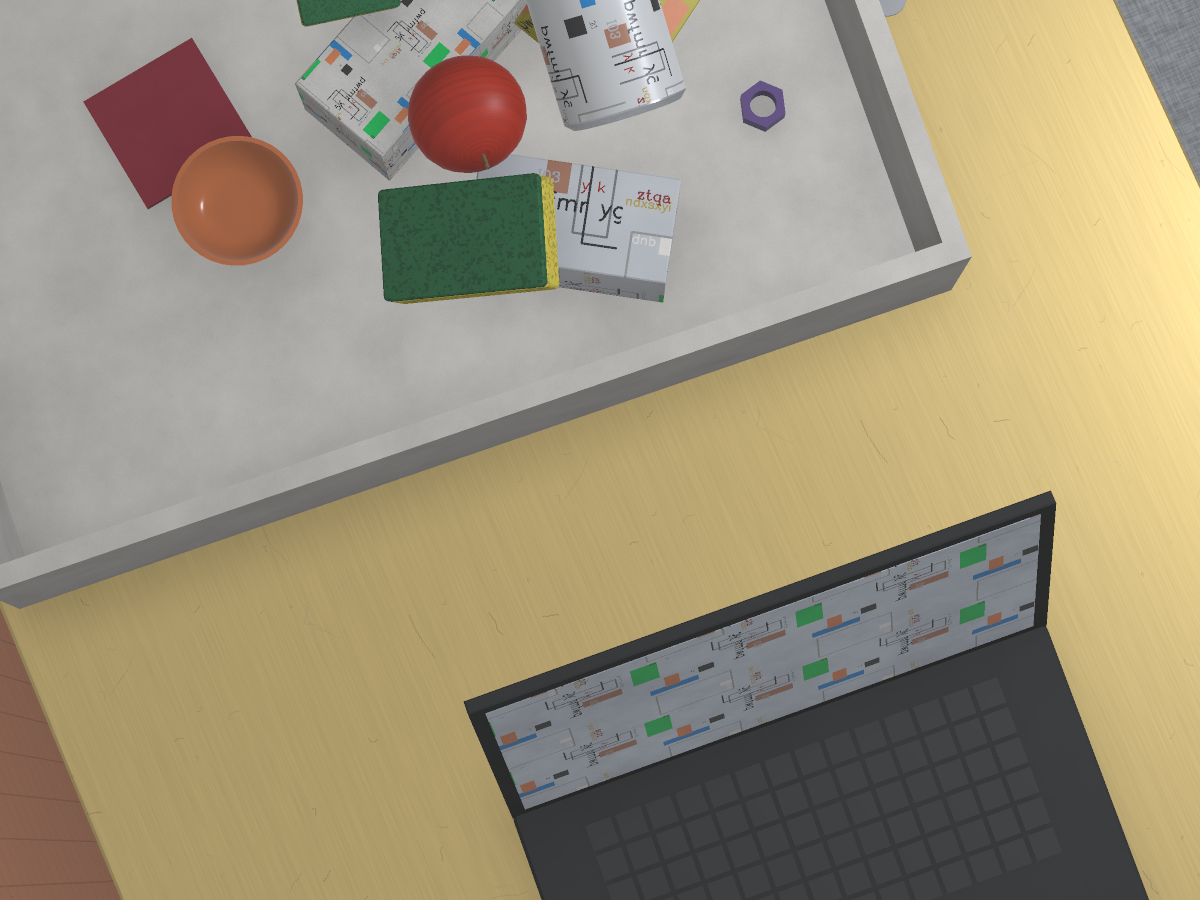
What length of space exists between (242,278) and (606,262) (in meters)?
0.234

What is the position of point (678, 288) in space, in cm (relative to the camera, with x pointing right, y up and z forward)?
(4.8, 9.9, 213.6)

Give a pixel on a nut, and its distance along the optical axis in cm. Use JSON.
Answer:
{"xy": [762, 91], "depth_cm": 213.8}

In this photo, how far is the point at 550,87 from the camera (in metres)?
2.150

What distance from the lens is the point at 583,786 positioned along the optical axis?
207.9 centimetres

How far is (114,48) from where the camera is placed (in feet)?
7.064

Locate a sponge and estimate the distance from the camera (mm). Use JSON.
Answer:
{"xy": [468, 239], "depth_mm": 2036}

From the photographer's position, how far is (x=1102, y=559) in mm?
2119

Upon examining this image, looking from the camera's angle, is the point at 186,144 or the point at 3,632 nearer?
the point at 186,144

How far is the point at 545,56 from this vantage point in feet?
6.625

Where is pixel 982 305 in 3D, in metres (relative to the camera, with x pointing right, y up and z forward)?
(0.234, 0.088, 2.137)

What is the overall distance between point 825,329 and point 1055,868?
352 mm

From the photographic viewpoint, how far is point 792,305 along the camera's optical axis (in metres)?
2.016

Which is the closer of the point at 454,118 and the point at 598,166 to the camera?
the point at 454,118

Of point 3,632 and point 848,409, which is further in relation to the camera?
point 3,632

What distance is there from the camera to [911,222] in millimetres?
2113

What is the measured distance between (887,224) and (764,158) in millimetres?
86

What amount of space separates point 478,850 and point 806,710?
0.703 ft

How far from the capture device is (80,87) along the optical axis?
2.150 metres
